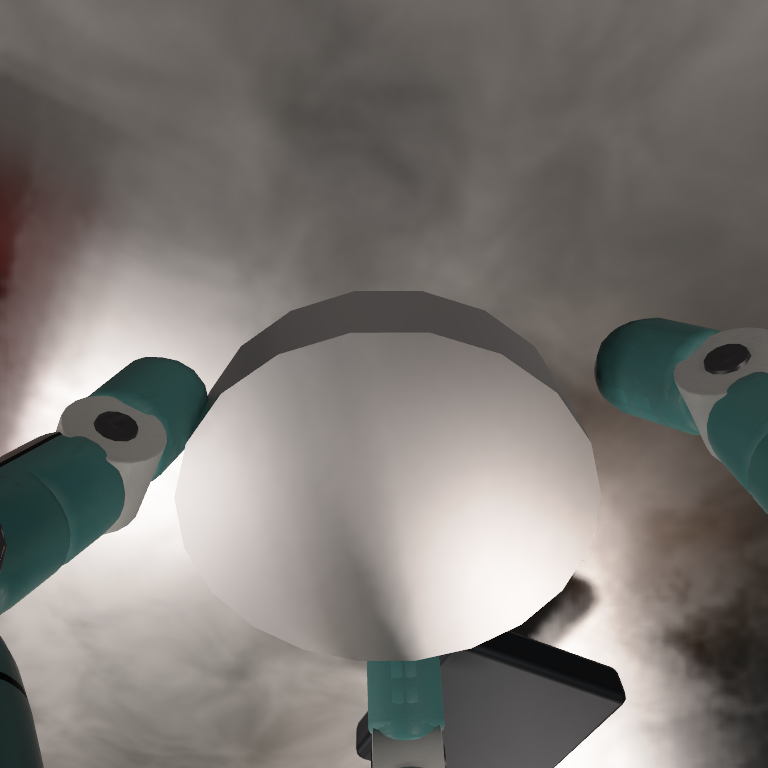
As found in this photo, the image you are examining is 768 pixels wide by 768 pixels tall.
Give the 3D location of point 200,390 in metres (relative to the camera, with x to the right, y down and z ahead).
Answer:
(-0.029, 0.001, 0.102)

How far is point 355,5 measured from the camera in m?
0.199

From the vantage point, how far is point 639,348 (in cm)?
9.5

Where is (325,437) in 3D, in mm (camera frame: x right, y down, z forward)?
(-9, 8, 98)

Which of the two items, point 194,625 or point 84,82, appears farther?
point 194,625

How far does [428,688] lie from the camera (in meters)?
0.129

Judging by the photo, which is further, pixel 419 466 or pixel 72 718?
pixel 72 718

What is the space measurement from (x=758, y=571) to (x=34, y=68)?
0.375 m

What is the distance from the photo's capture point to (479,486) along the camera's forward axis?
0.103m

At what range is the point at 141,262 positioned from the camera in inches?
9.36

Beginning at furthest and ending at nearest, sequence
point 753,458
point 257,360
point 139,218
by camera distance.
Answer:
point 139,218, point 257,360, point 753,458

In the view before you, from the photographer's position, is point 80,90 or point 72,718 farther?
point 72,718

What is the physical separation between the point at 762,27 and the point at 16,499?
0.244 meters

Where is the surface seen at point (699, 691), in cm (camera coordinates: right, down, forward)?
(18.0, 17.5, 36.6)

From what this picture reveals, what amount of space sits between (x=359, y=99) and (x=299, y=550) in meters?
0.160

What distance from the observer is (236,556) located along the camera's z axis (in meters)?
0.110

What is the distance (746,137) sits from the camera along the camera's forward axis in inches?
8.67

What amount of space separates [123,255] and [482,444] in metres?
0.185

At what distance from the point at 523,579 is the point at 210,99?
0.181 m

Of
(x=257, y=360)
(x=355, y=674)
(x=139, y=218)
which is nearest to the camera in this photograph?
(x=257, y=360)

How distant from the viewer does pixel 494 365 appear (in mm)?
93

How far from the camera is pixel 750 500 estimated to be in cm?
29.8

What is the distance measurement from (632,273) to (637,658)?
0.225 m
